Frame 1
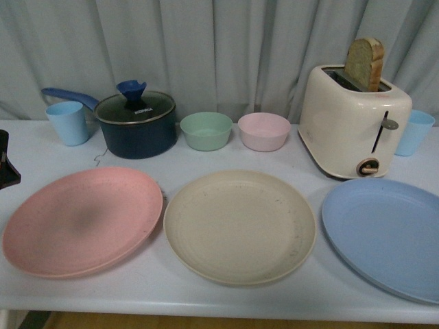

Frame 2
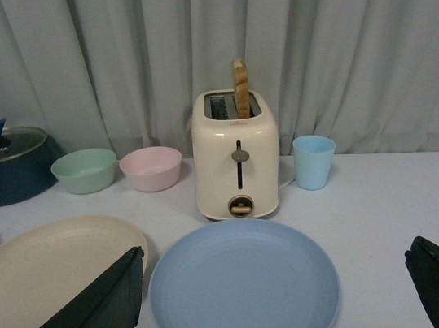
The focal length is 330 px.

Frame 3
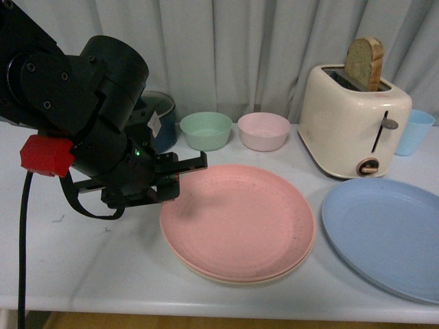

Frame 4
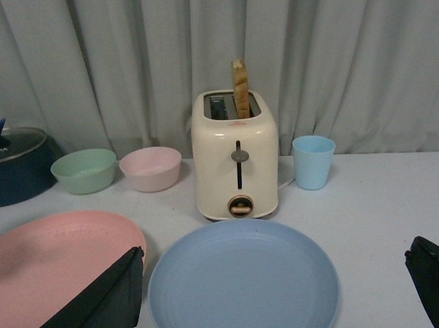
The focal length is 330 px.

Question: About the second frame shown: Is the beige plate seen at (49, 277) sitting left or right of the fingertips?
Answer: left

